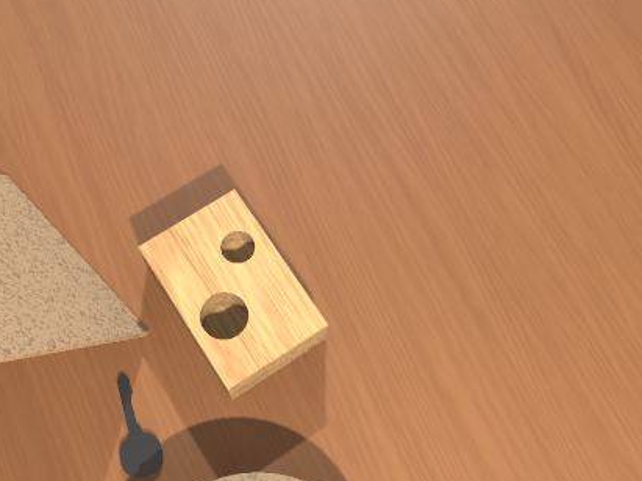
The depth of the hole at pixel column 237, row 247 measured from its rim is 0.6 inches.
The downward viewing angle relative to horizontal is 70 deg.
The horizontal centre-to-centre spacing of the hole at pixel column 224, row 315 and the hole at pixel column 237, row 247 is 1.4 inches.
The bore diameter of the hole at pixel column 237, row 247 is 0.7 inches.
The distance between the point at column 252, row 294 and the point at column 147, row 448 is 3.7 inches.
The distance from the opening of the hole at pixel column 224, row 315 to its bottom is 1.0 inches.
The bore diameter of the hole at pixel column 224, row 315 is 0.9 inches.
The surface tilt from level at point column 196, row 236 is 0 deg.
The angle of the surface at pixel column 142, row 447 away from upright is 90 deg.
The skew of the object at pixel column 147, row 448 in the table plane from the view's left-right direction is 72 deg.
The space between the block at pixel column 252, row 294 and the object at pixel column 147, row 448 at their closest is 1.5 inches.
